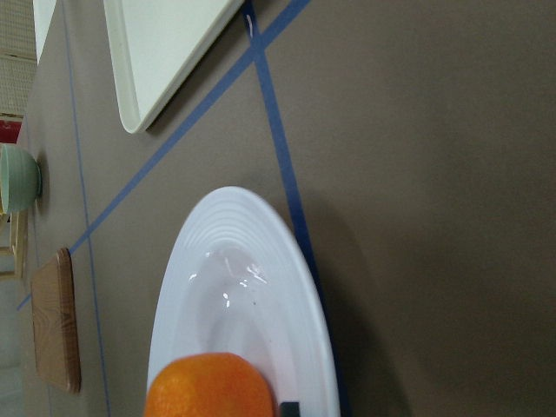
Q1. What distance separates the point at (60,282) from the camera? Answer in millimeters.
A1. The point at (60,282) appears at a camera distance of 619 millimeters.

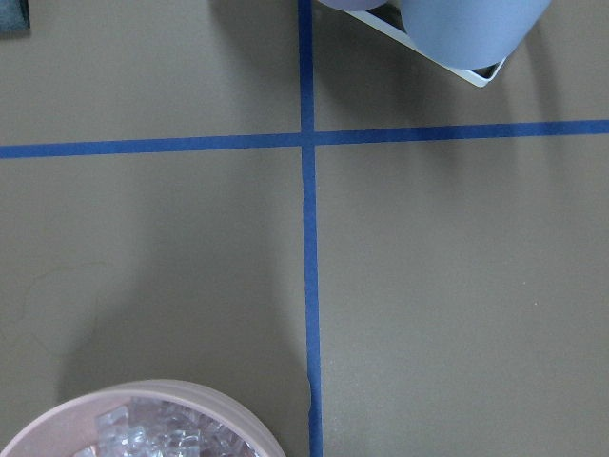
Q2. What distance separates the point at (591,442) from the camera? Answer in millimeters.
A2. The point at (591,442) appears at a camera distance of 322 millimeters.

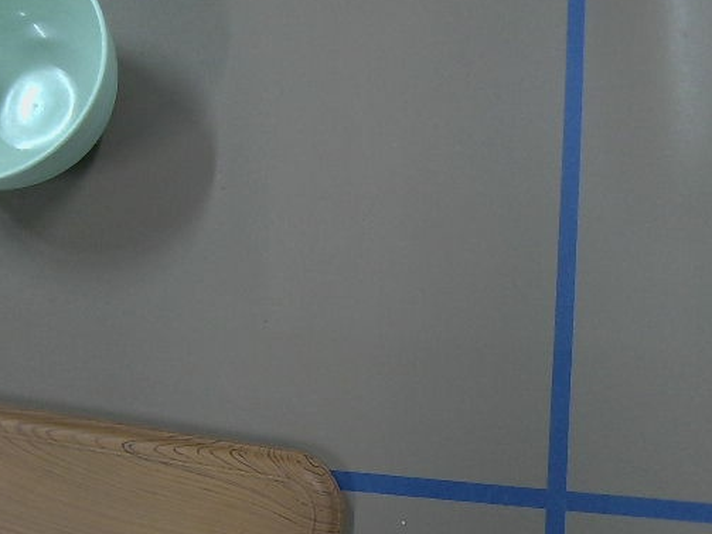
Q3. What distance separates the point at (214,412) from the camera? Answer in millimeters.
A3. The point at (214,412) appears at a camera distance of 356 millimeters.

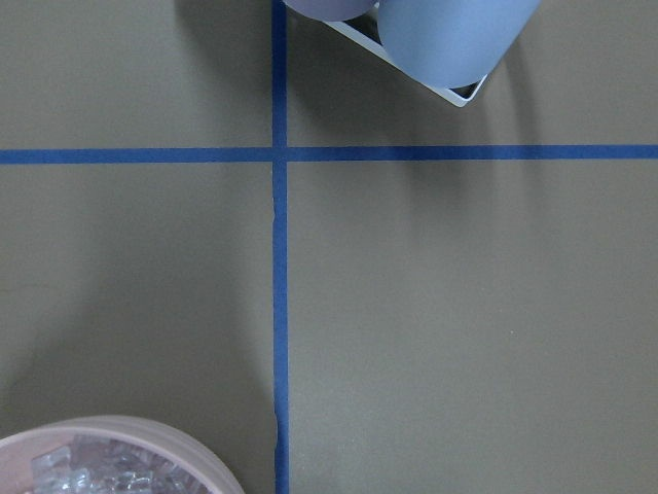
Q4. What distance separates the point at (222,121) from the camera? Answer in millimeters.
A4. The point at (222,121) appears at a camera distance of 333 millimeters.

